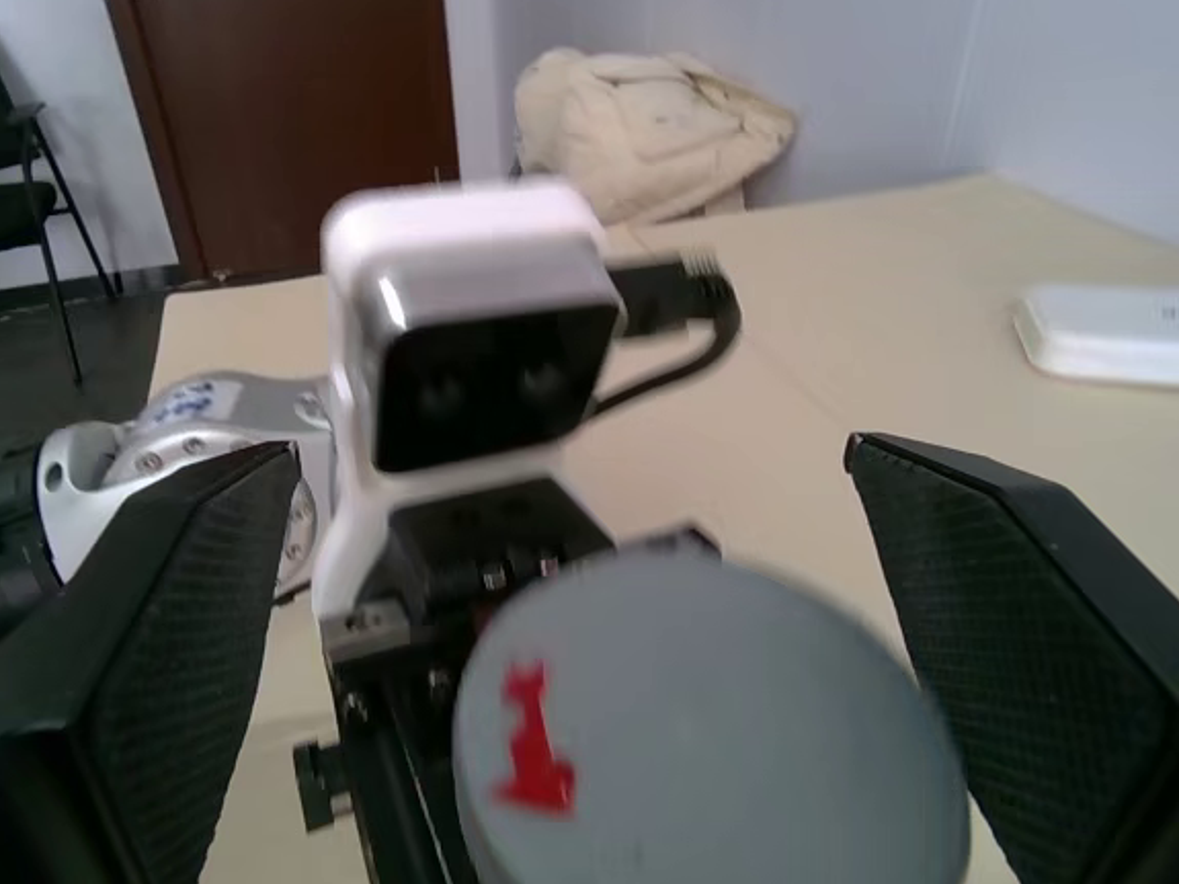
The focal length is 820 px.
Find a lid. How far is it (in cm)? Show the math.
Pixel: (700, 727)
Opposite edges: (456, 707), (933, 707)
Span in the image = 933 - 456 = 477 px
Real span ~ 4.5 cm
Distance from the camera = focal length * real span / span in the image = 820 * 4.5 / 477 = 7.7 cm
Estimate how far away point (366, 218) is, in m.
0.12
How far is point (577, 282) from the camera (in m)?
0.13
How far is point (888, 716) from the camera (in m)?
0.07
